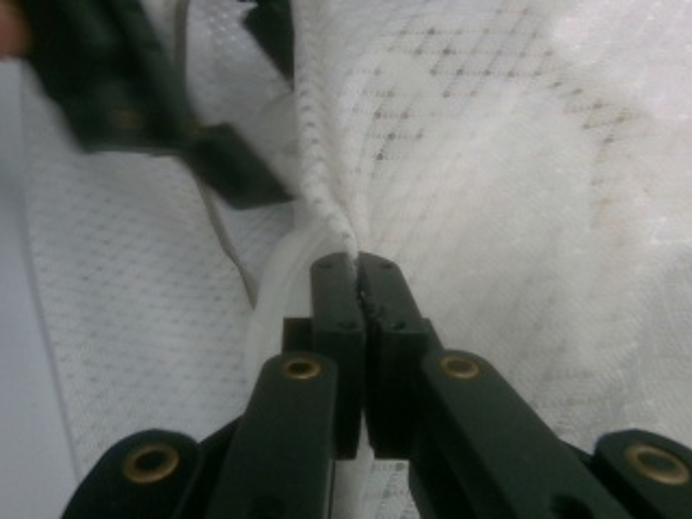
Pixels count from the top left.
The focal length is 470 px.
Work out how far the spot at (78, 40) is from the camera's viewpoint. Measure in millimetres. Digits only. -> 113
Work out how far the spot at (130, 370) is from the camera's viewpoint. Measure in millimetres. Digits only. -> 182
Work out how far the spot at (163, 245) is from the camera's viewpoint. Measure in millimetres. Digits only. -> 199
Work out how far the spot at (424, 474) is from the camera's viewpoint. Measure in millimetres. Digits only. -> 72
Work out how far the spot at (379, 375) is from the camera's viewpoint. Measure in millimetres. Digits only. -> 80
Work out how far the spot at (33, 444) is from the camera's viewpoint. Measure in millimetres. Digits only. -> 165
